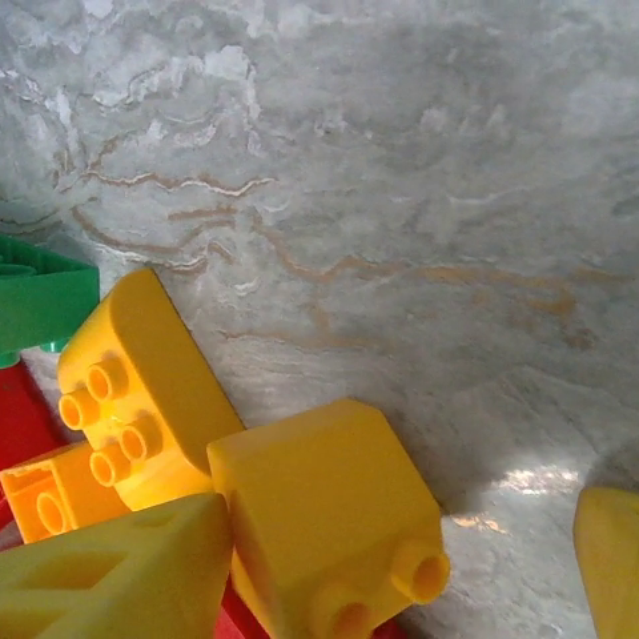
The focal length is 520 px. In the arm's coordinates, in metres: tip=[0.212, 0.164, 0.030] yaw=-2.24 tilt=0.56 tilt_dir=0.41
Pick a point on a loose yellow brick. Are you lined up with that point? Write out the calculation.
Loose yellow brick: pixel (324, 513)
Spot straight below the gripper: (404, 516)
Error right in the picture ≈ -0.010 m
Error up in the picture ≈ 0.004 m
Picture right, in the arm's axes = (cos(yaw), sin(yaw)) = (cos(-2.24), sin(-2.24)) = (-0.620, -0.784)
Picture up, in the arm's axes = (-sin(yaw), cos(yaw)) = (0.784, -0.620)
Move = error right * picture right + error up * picture up = -0.010 * (-0.620, -0.784) + 0.004 * (0.784, -0.620) = (0.009, 0.005) m
Goal = tip + move = (0.212, 0.164) + (0.009, 0.005) = (0.221, 0.169) m
Distance to move = sqrt(0.009^2 + 0.005^2) = 0.010 m
Lined up (within 0.02 m)? 0.010 < 0.02, so yes
